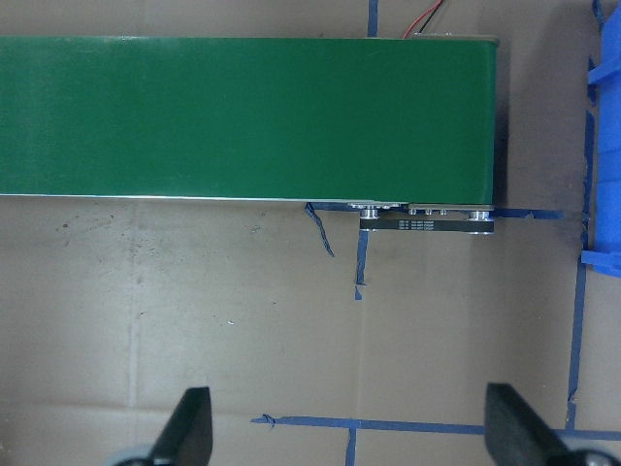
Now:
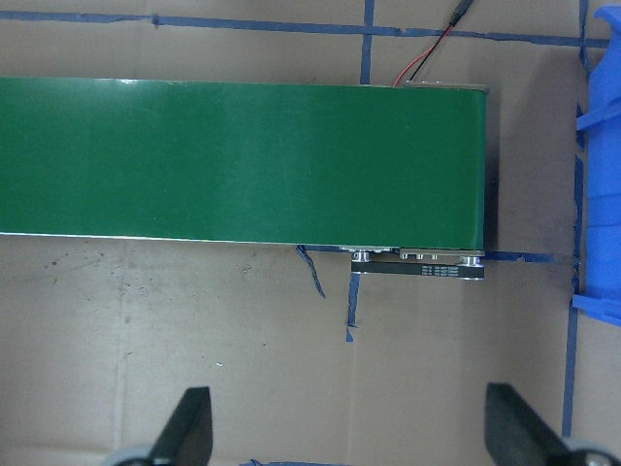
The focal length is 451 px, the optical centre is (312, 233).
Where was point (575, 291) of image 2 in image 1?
[584, 247]
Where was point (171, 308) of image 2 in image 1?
[182, 268]
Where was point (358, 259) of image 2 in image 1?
[367, 216]
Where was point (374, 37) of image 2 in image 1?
out of view
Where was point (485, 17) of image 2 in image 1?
out of view
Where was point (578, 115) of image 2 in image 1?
[590, 68]
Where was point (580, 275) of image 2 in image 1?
[589, 230]
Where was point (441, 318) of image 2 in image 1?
[450, 276]
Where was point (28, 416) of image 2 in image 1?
[45, 375]
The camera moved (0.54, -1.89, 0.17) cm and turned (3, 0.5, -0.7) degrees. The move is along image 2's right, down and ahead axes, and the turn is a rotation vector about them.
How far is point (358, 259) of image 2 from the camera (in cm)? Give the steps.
Same point in image 1: (367, 216)
Lens distortion: small
Corrected for the turn = (367, 216) rotated by (-3, -0.5, 0.7) degrees = (363, 240)
Shift in y = 240 - 259 = -19 px
Pixels from centre = 240 - 233 = 7 px
Depth = (focal length * move down - pixels from centre * move ahead) / shift = (451 * (-1.89) - 7 * 0.17) / (-19) = (-852.39 - 1.19) / (-19) = -853.58 / (-19) = 44.9 cm
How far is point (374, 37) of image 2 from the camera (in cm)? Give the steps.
Same point in image 1: out of view, so can't triangulate
Estimated depth ≈ 49.5 cm
